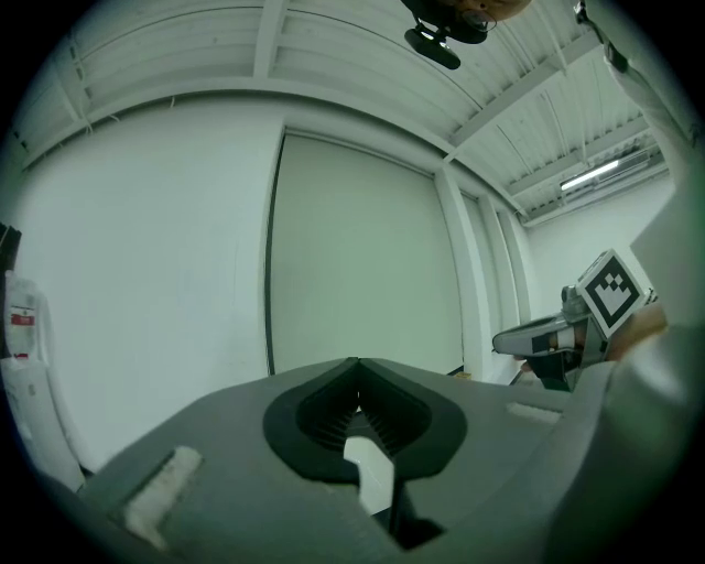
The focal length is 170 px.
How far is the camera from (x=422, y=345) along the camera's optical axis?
1.074 metres

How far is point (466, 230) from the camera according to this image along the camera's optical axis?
126.2cm

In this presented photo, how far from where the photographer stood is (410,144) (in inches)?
44.94

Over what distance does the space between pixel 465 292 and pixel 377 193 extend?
1.072 meters

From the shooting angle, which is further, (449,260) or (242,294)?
(449,260)

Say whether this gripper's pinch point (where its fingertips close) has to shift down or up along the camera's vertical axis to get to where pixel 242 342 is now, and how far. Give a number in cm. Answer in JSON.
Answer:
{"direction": "down", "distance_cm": 18.2}

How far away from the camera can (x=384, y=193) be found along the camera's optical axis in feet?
3.832

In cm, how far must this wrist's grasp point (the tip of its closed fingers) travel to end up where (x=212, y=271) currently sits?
69.5

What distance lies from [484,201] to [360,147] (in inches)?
67.86

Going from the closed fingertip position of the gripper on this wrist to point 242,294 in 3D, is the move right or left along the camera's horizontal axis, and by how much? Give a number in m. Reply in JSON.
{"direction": "left", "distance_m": 0.427}

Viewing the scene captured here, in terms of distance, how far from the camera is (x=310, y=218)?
3.054 ft

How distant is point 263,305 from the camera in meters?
0.741

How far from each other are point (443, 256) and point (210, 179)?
63.74 inches

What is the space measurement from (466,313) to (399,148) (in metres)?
1.500

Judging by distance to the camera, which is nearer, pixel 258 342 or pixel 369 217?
pixel 258 342

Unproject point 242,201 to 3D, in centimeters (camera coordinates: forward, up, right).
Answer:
(62.0, 34.5, -49.0)

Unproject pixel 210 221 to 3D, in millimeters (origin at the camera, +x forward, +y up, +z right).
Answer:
(549, 237, -594)

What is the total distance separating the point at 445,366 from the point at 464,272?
78.5 centimetres

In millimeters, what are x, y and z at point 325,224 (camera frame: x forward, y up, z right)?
(960, 327, -166)

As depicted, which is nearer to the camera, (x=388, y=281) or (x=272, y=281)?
(x=272, y=281)

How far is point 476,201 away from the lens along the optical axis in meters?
1.769

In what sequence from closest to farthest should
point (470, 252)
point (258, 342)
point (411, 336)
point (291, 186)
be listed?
point (258, 342), point (291, 186), point (411, 336), point (470, 252)

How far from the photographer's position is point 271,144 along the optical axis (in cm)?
72.3

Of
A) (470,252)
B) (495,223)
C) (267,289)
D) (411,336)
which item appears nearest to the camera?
(267,289)

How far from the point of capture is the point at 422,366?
104.9 centimetres

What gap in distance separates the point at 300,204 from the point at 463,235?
1.304 m

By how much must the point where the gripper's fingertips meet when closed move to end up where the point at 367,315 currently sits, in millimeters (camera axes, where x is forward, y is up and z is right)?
(857, -166, 76)
